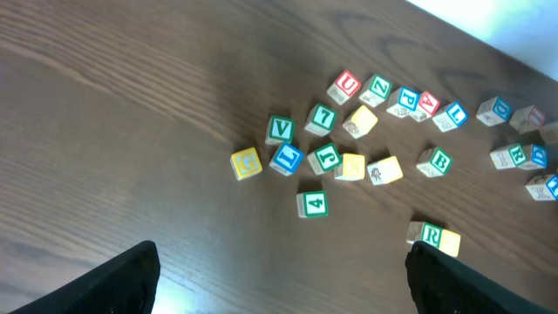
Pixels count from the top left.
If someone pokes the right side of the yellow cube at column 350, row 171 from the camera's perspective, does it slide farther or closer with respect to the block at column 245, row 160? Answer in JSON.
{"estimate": "closer"}

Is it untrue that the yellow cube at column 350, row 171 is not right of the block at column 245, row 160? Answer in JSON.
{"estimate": "yes"}

